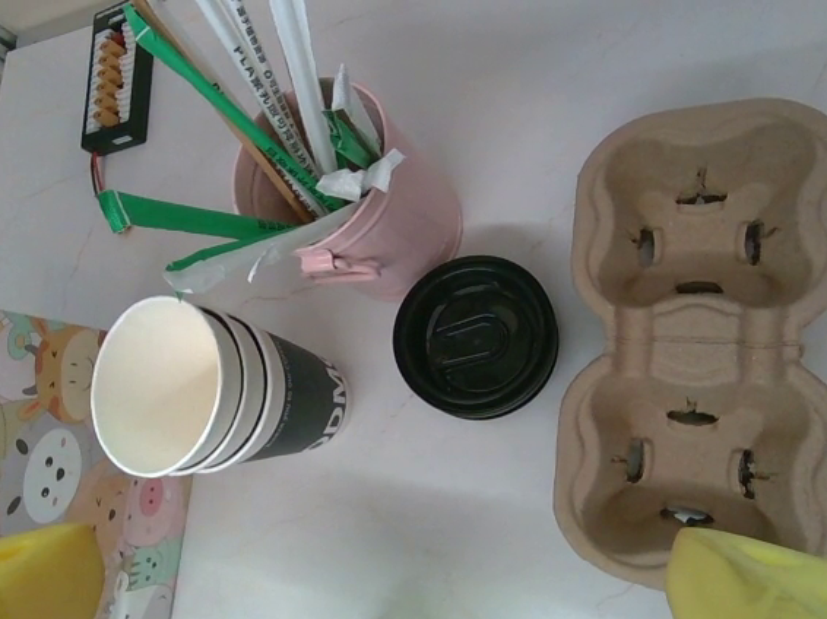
Q1. Lateral offset direction of the brown pulp cup carrier relative to the TCP: left or right?
A1. Right

Q2. Forward gap along the tool axis between gripper tips and the pink holder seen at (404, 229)?
A2. About 23.8 cm

Q3. find the forward offset of the brown pulp cup carrier from the fingertips along the approach axis
A3. About 20.6 cm

Q4. How far away is the black lid seen at (475, 336) from the hand's fingertips?
A4. About 24.5 cm

Q5. Is the arm lined up on the pink holder, give or take 3 cm? Write 1 for yes and 0 for no.
A5. 1

